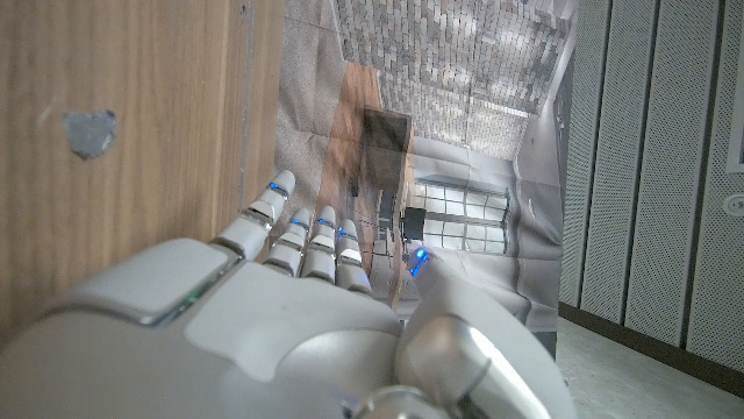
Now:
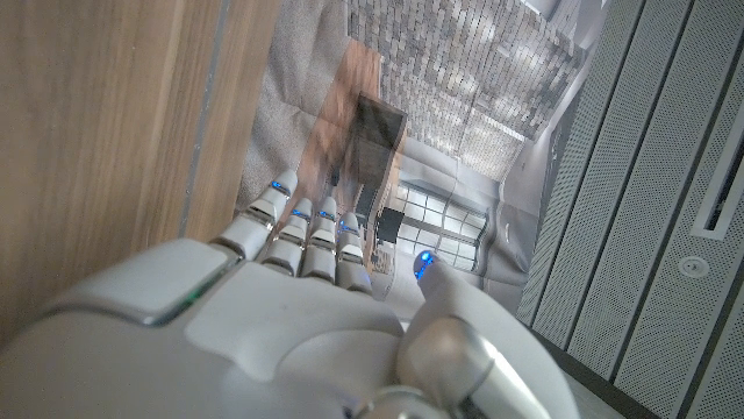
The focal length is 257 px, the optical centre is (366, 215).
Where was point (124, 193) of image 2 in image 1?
[204, 203]
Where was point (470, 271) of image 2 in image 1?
[502, 254]
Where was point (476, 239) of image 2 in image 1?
[501, 220]
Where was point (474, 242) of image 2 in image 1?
[500, 224]
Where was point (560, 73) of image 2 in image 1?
[548, 47]
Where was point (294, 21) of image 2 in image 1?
[296, 59]
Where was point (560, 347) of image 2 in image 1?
[615, 319]
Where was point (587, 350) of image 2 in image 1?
[646, 317]
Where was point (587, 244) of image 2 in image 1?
[618, 209]
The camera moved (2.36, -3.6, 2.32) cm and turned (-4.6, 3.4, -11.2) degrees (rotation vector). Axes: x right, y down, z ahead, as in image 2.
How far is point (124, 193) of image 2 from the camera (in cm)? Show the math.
Same point in image 1: (204, 203)
Lens distortion: small
Without the rotation = (204, 203) rotated by (4.6, -3.4, 11.2) degrees = (188, 147)
Shift in x = 188 - 124 = 64 px
Pixels from centre = 188 - 366 = -178 px
Depth = (focal length × move right - pixels from centre × move ahead) / shift = (257 × 2.36 - (-178) × 2.32) / 64 = (606.52 - (-412.96)) / 64 = 1019.48 / 64 = 15.9 cm
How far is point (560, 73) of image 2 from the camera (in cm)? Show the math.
Same point in image 1: (548, 47)
Lens distortion: small, but non-square pixels can throw off triangulation
Estimated depth ≈ 71.3 cm
